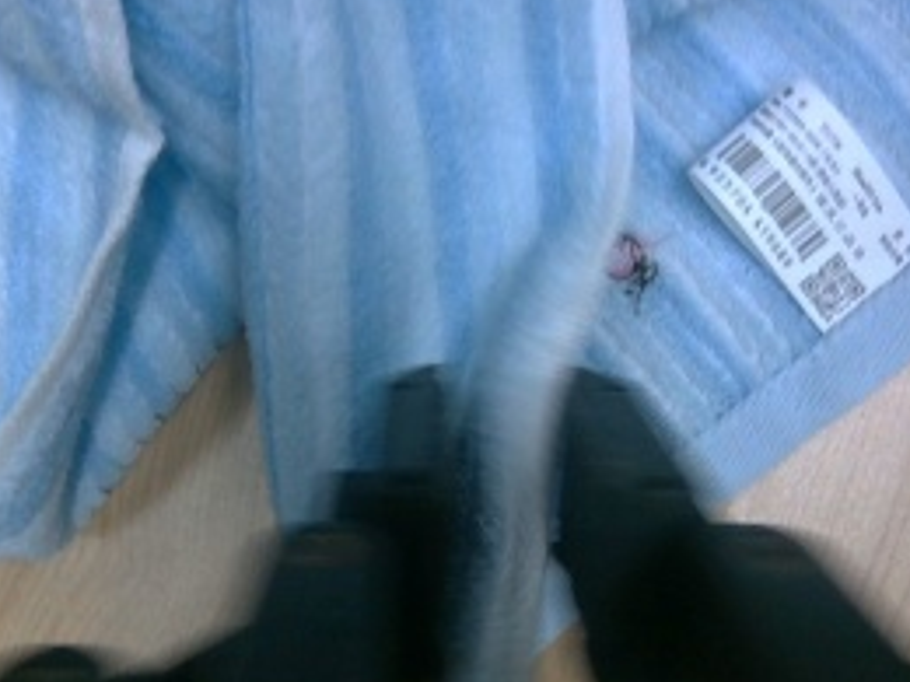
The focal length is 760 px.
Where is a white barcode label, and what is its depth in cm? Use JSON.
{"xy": [810, 204], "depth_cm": 14.7}
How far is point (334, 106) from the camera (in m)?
0.130
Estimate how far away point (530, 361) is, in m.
0.114
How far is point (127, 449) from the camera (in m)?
0.169
